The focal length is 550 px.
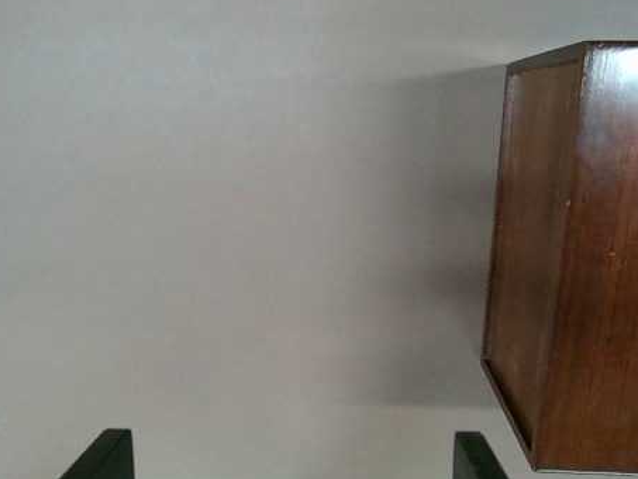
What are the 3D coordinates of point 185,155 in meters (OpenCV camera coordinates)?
(-0.152, -0.095, 0.625)

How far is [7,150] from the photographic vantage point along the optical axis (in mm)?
637

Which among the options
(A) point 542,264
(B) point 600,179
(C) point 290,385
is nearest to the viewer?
(B) point 600,179

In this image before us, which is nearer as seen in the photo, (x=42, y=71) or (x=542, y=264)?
(x=542, y=264)

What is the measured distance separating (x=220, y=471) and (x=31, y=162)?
0.453 metres

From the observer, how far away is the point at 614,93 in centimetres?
38.1

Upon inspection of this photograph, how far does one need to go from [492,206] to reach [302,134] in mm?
228

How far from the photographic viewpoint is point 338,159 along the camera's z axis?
0.614 metres

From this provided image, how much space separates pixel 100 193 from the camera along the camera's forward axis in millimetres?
642

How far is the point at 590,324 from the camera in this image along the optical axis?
420 mm

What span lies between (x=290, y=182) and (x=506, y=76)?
0.259m

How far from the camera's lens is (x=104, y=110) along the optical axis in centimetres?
62.0

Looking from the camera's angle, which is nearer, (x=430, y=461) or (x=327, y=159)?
(x=327, y=159)

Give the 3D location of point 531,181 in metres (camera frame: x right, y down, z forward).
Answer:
(0.191, -0.052, 0.487)

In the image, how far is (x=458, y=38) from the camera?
0.577m

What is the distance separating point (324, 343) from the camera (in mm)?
665

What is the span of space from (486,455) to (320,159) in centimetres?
50.6

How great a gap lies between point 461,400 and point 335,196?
29.8 cm

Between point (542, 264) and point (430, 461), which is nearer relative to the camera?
point (542, 264)

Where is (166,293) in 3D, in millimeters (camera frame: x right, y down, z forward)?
(-185, 66, 665)

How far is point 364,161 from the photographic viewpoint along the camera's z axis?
2.011ft

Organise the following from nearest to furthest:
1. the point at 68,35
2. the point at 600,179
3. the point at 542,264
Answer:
the point at 600,179 → the point at 542,264 → the point at 68,35

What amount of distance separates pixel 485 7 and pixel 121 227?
0.472m
